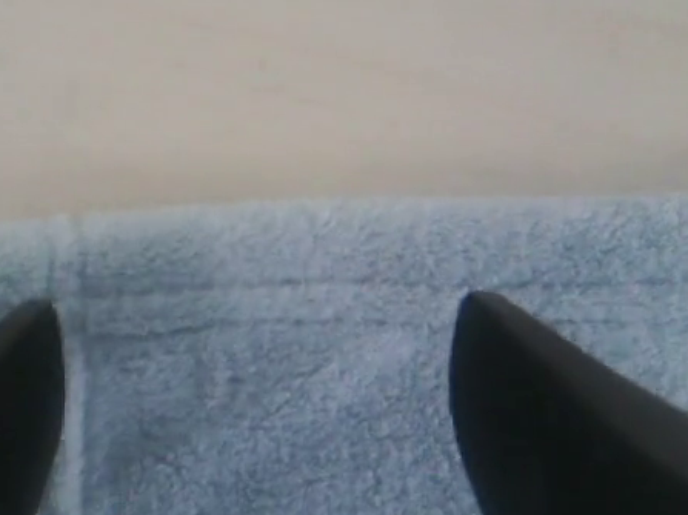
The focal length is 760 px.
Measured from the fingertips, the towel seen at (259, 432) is 0.021 meters away.
